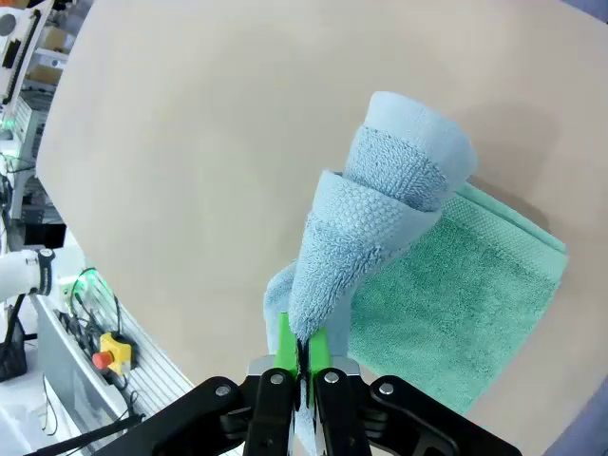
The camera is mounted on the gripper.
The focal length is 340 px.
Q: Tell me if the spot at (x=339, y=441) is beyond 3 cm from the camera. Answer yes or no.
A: Yes
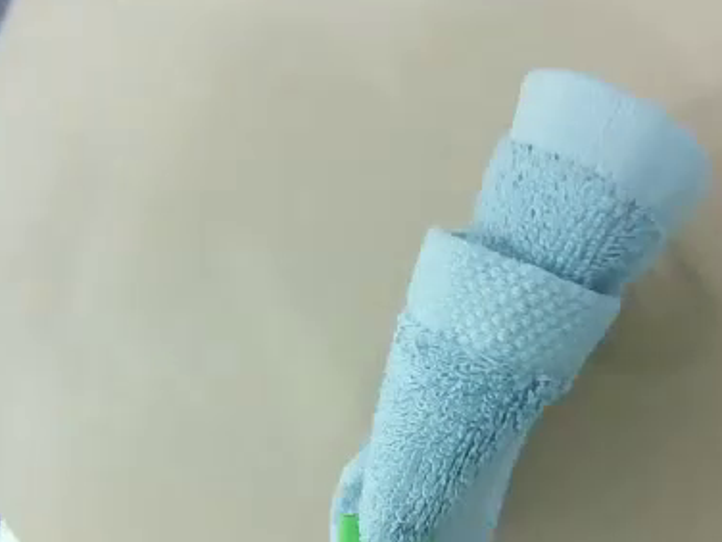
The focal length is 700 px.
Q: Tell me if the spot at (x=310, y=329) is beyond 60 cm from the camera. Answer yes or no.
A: No
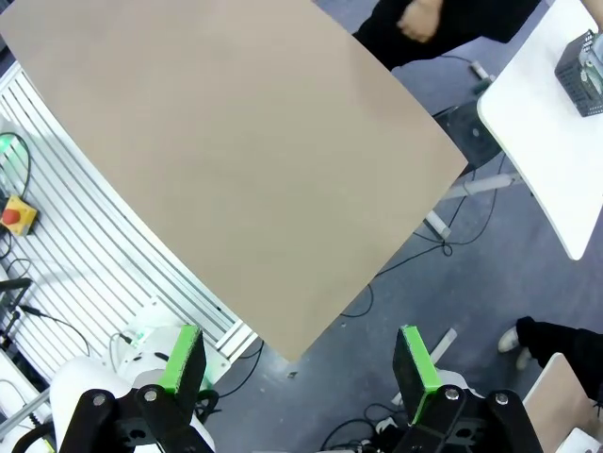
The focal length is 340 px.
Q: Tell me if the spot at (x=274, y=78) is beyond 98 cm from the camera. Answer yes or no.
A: No
